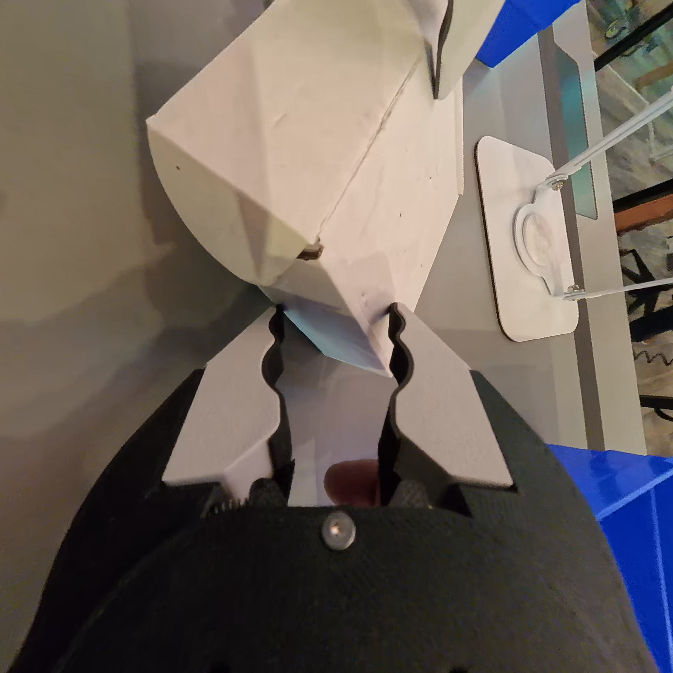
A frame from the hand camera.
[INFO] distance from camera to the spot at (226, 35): 18.5 cm
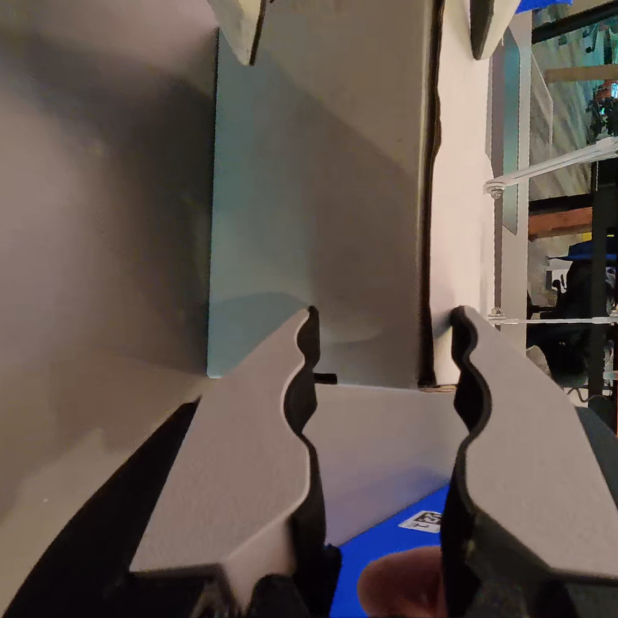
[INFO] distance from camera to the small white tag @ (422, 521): 28.3 cm
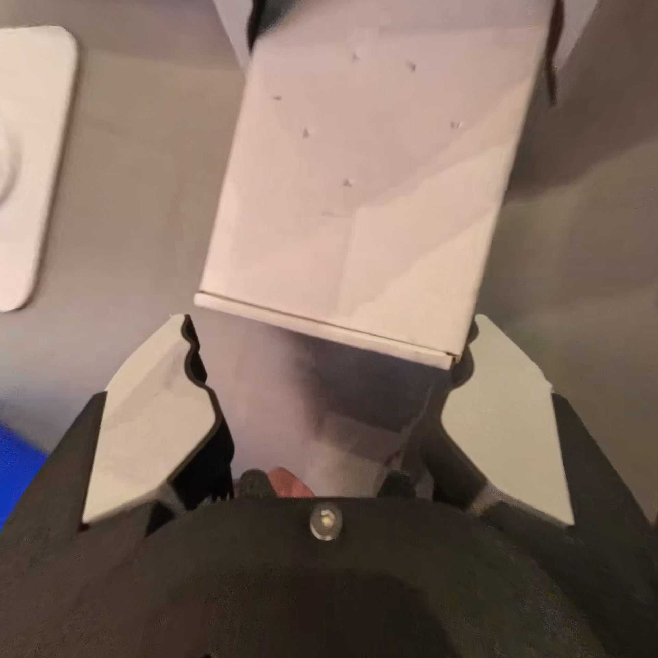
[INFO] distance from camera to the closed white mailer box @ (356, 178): 9.8 cm
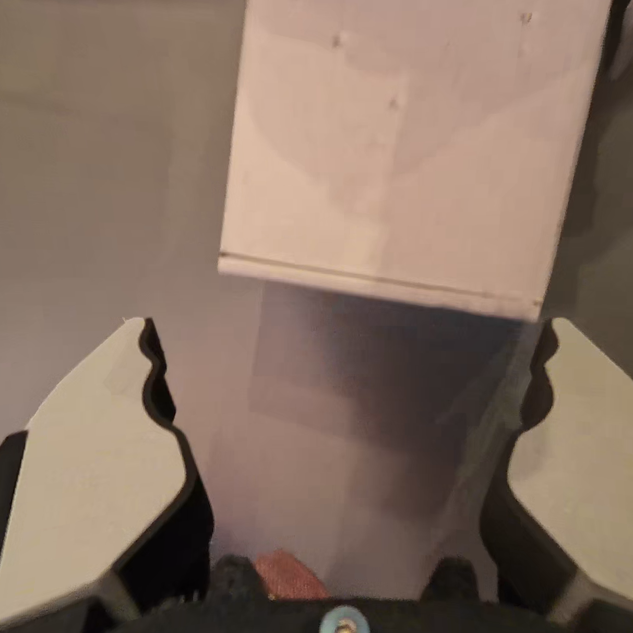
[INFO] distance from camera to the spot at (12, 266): 24.8 cm
